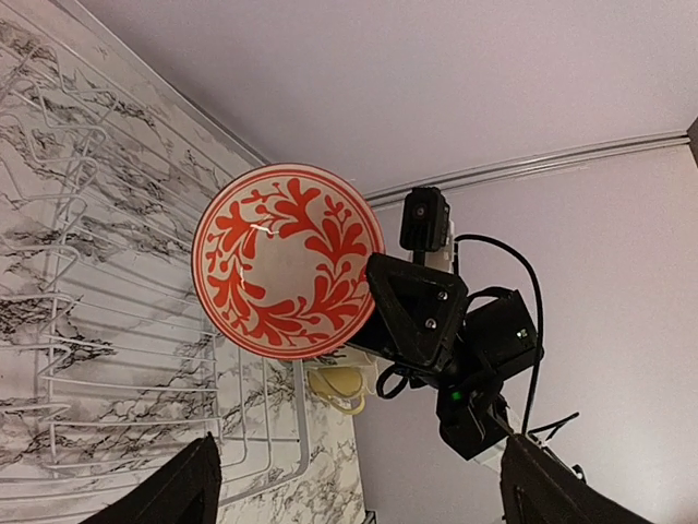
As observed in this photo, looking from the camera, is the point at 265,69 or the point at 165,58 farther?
the point at 265,69

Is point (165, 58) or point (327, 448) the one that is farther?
point (327, 448)

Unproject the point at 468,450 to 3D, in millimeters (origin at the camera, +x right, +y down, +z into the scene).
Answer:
(110, 177, 319)

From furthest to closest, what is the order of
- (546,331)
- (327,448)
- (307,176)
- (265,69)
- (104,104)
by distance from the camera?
1. (546,331)
2. (327,448)
3. (265,69)
4. (104,104)
5. (307,176)

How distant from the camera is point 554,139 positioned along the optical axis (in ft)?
2.19

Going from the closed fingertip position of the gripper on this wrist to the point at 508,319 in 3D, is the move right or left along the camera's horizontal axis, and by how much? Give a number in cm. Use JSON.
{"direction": "right", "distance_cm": 13.3}

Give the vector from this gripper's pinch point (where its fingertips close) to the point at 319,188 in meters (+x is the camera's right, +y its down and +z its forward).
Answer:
(-0.024, -0.103, 0.129)

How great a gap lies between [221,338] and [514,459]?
391 millimetres

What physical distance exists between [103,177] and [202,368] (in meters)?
0.23

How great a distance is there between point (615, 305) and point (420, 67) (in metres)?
0.61

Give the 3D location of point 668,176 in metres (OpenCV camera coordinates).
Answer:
(0.738, -0.219, 0.635)

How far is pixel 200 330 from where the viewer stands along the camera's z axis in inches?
15.11

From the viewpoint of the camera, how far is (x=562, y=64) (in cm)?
44.9

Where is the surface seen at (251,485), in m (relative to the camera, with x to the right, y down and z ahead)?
(-0.129, 0.267, 0.390)

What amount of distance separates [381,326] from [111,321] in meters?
0.23

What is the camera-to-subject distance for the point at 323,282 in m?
0.25

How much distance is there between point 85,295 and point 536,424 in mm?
788

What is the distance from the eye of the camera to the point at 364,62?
0.44m

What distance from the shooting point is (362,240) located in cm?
22.9

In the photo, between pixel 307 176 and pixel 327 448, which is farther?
pixel 327 448

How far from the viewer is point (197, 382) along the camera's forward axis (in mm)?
359

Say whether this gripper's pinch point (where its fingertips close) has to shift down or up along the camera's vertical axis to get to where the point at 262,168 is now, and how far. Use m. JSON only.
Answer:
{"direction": "up", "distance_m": 0.110}

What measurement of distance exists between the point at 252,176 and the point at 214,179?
298 millimetres

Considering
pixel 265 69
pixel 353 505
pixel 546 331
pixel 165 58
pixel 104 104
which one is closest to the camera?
pixel 104 104

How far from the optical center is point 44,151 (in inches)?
8.70

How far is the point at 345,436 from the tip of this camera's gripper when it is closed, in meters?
0.66

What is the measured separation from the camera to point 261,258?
9.40 inches
